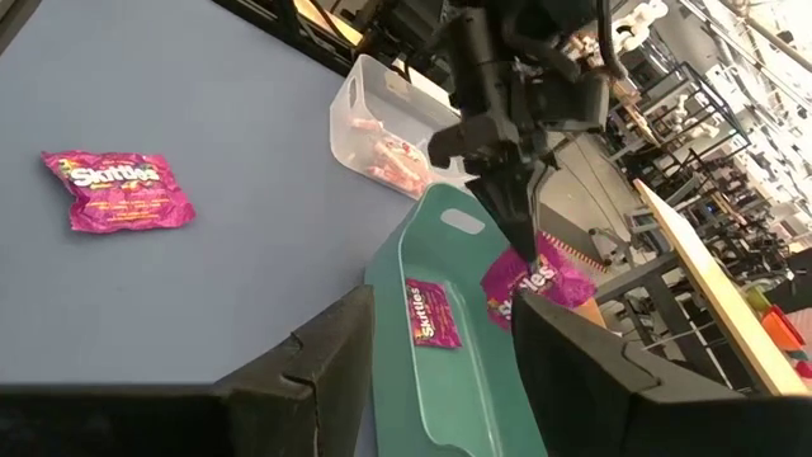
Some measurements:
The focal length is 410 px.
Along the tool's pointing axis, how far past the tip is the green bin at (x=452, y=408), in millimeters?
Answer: Roughly 219mm.
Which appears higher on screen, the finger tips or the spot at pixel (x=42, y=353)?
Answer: The finger tips.
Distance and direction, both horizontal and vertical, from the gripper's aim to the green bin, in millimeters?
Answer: 31mm to the right and 248mm down.
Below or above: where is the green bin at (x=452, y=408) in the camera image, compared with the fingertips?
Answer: Below.
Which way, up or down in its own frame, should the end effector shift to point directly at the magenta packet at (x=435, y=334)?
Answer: Down.
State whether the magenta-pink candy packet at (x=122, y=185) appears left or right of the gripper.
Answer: Left.
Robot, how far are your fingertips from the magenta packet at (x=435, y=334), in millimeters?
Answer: Roughly 338mm.
